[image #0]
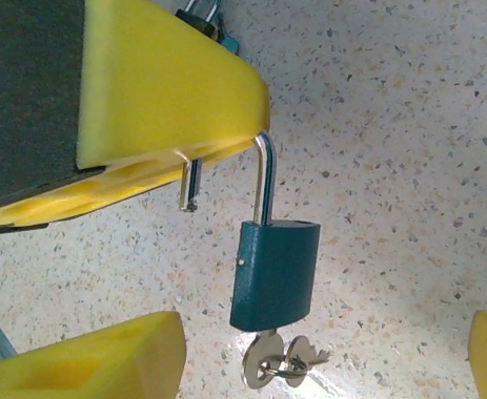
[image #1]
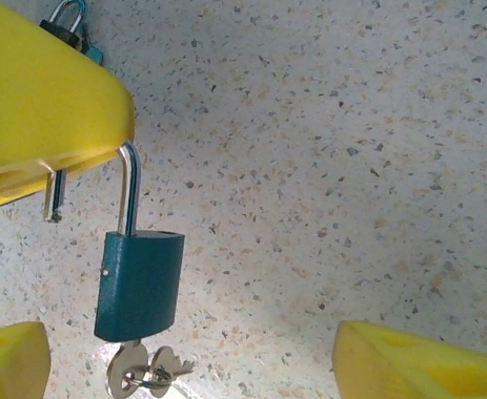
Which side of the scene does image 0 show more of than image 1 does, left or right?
Left.
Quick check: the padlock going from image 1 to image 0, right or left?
Right.
